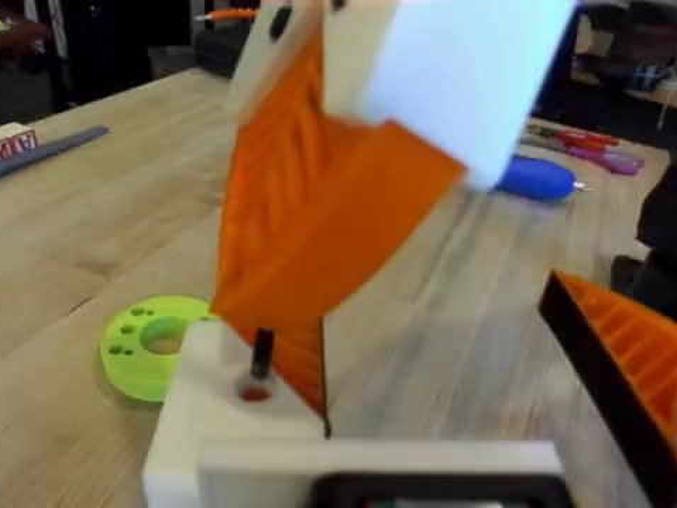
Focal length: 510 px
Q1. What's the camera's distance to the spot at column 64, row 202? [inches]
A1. 20.0

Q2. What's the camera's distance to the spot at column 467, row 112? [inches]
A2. 4.0

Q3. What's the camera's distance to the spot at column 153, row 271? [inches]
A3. 17.3

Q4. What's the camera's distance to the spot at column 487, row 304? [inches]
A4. 18.2

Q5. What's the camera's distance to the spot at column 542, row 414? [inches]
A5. 14.5

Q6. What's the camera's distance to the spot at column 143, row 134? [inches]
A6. 25.9

